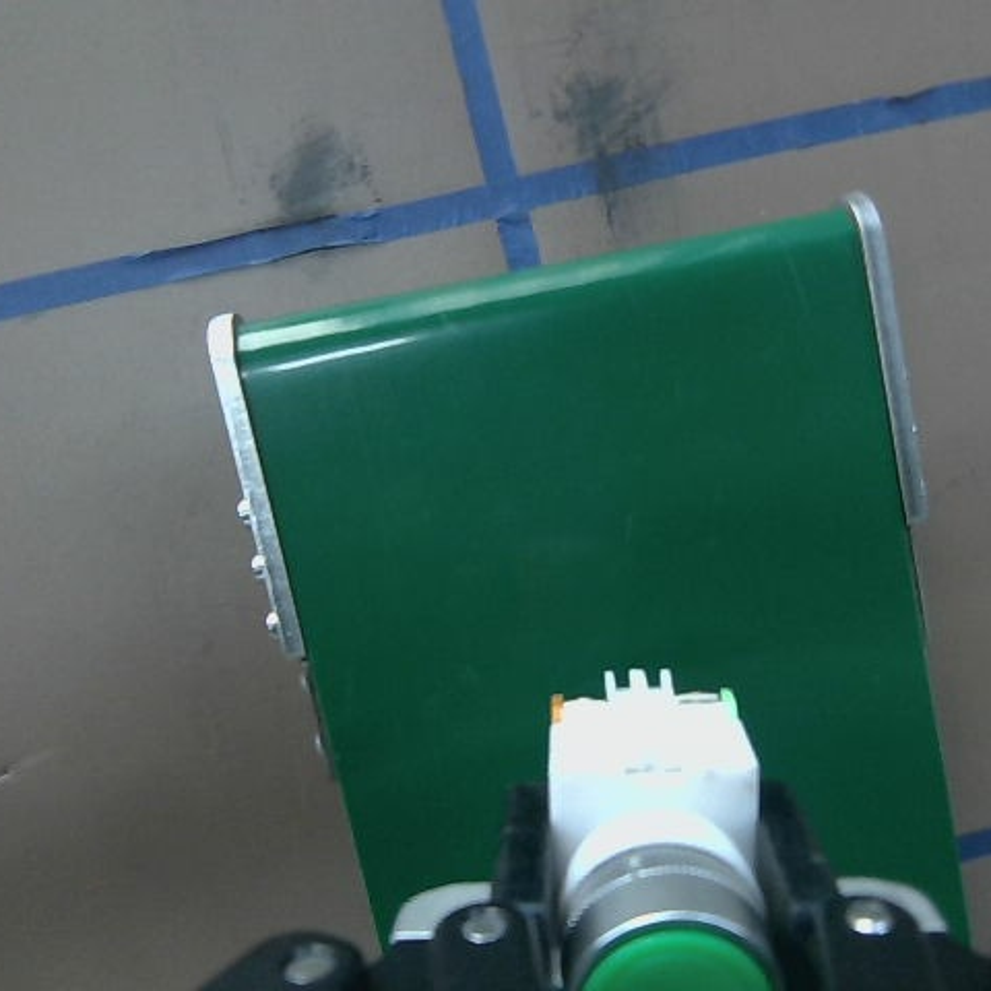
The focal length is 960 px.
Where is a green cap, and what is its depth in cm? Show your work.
Position in the image: (680, 963)
Edges: (601, 958), (752, 958)
Apparent size = 752 - 601 = 151 px
Actual size ≈ 1.7 cm
Depth = focal length × actual size / apparent size = 960 × 1.7 / 151 = 10.8 cm
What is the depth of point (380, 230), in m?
0.276
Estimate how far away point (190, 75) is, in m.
0.267
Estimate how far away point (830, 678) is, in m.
0.229
